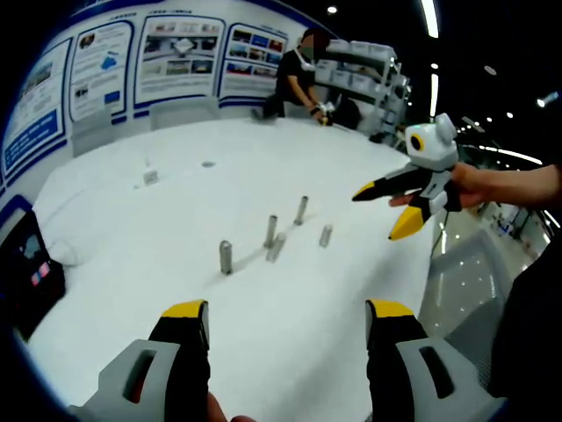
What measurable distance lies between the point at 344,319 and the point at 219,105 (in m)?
2.42

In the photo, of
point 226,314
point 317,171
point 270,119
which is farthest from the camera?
point 270,119

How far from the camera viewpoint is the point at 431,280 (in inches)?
11.34

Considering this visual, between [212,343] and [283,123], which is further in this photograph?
[283,123]

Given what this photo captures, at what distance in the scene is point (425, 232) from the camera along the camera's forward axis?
0.42 meters

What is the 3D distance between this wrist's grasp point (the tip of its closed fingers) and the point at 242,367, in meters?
0.12

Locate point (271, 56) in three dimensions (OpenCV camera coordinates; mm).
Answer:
(-167, -2189, 1878)

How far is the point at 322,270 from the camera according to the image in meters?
0.27

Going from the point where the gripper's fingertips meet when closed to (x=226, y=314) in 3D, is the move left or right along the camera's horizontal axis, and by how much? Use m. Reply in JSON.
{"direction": "left", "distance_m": 0.071}

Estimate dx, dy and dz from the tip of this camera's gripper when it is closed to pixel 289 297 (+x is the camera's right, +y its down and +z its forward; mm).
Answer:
(4, 49, 113)

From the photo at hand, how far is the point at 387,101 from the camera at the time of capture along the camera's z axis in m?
2.44

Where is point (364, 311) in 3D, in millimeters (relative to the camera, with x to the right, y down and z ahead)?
(115, 137, 222)

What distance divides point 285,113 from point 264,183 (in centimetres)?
121.4

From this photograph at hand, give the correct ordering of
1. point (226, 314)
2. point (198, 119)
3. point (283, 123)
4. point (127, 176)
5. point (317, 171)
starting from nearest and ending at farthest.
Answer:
point (226, 314), point (127, 176), point (317, 171), point (198, 119), point (283, 123)

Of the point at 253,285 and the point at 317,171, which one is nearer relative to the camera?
the point at 253,285

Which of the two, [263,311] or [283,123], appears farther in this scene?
[283,123]

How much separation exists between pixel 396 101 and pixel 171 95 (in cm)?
338.7

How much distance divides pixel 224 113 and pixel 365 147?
1.80 metres

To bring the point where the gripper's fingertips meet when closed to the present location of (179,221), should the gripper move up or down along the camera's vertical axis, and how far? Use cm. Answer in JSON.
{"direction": "up", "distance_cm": 4.7}

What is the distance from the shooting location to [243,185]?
1.392 feet

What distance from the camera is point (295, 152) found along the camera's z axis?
67.3cm

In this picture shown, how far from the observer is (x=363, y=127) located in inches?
82.22

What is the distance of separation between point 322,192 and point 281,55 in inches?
105.77

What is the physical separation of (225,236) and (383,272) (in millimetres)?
280

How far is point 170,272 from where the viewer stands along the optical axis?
21.6cm

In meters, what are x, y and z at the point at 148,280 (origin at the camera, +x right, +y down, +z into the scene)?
(-0.185, 0.088, 0.196)

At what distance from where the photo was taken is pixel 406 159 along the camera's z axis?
3.975ft
